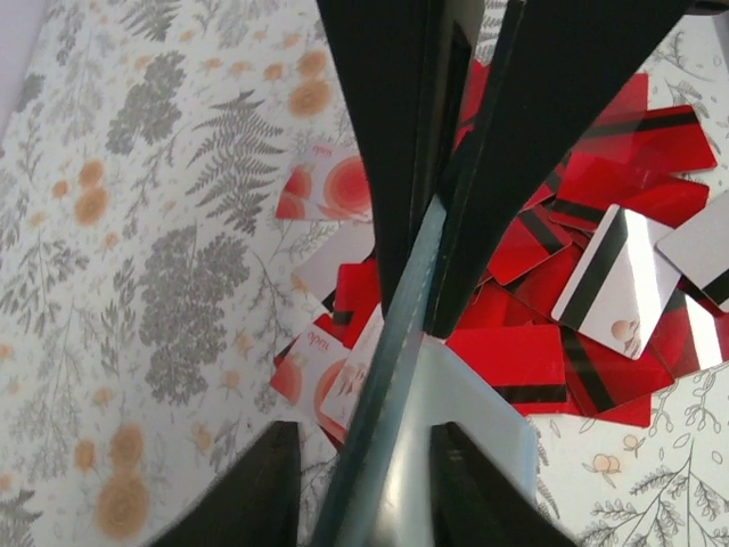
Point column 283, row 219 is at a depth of 40 cm.
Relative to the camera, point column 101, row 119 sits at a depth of 52 cm.
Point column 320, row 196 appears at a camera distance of 40 cm.
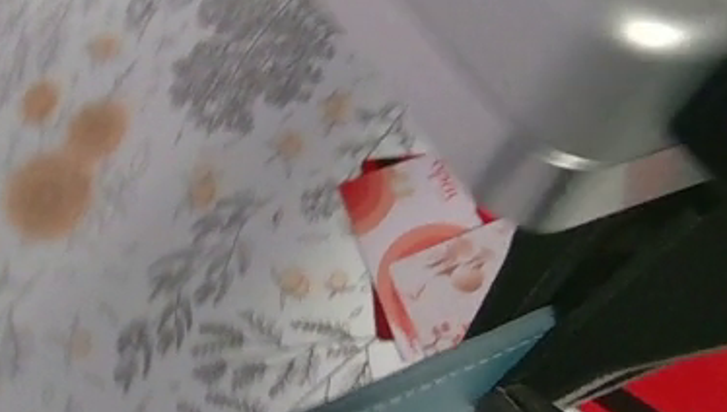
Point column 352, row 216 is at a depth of 39 cm.
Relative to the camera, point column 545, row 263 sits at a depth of 15 cm.
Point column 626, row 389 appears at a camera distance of 35 cm.
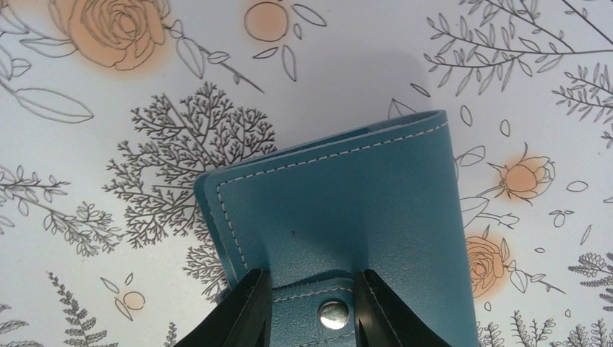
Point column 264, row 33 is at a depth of 9 cm.
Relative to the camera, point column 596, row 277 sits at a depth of 13 cm.
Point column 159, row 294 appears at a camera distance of 11 cm.
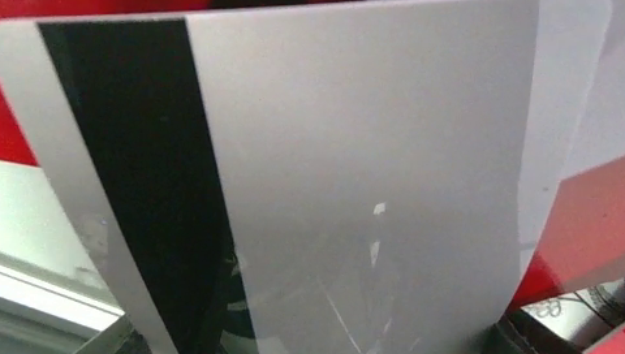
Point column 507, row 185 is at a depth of 6 cm.
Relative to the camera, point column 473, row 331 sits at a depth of 8 cm.
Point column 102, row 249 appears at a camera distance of 6 cm.
